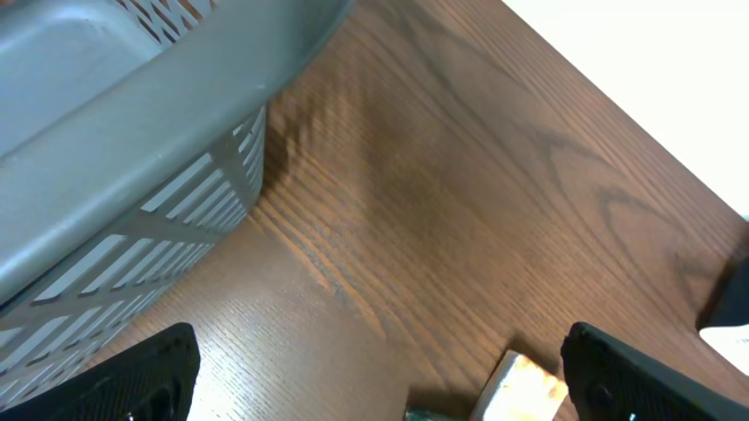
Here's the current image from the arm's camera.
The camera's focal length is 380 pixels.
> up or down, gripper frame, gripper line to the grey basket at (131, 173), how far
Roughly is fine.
up by 0.05 metres
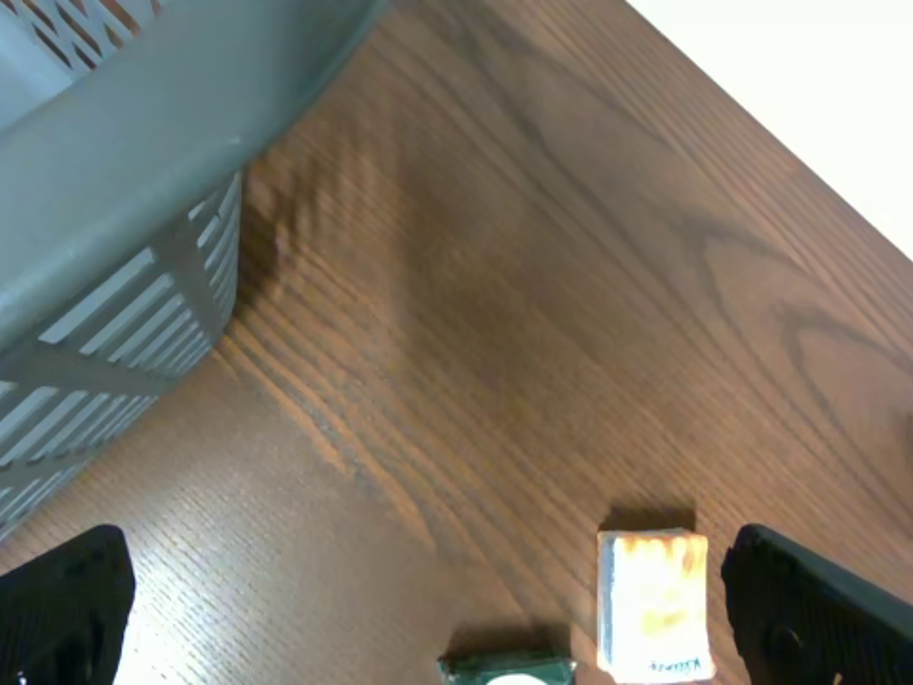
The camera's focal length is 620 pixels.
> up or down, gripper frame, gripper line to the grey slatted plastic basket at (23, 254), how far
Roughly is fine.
up by 0.05 metres
